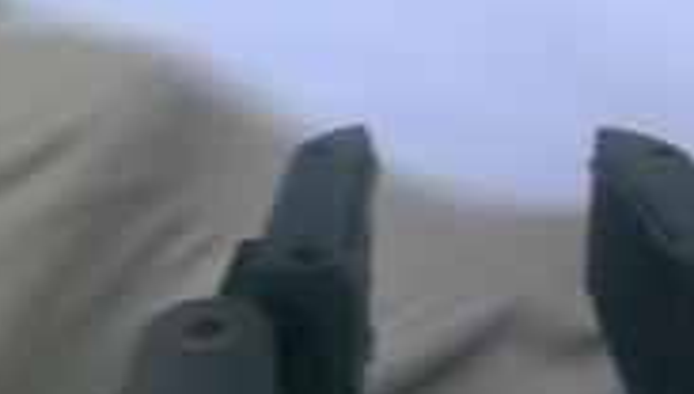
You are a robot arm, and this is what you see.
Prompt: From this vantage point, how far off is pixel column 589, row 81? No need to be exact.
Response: approximately 197 mm

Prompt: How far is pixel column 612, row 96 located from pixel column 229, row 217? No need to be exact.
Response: approximately 95 mm

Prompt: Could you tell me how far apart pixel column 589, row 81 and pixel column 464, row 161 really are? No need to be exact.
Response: approximately 39 mm

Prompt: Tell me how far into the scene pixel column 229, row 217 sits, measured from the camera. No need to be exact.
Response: approximately 174 mm

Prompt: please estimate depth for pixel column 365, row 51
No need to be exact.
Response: approximately 208 mm

